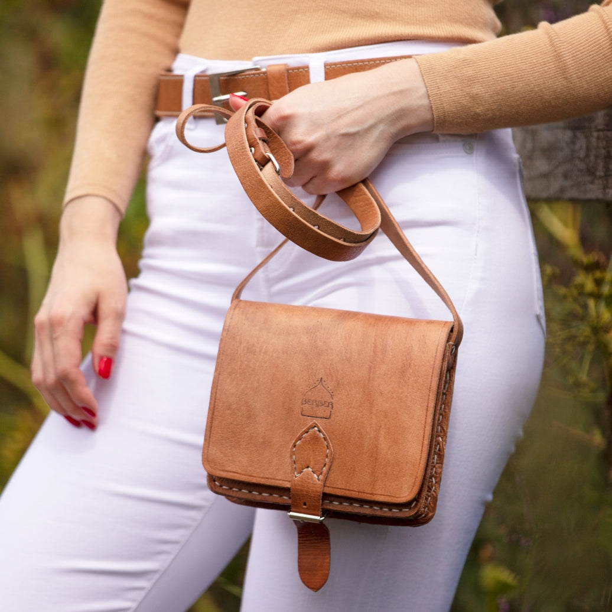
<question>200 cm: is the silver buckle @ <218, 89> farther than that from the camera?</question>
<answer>no</answer>
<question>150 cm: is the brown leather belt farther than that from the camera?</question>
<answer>no</answer>
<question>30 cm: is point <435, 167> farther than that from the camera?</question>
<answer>yes</answer>
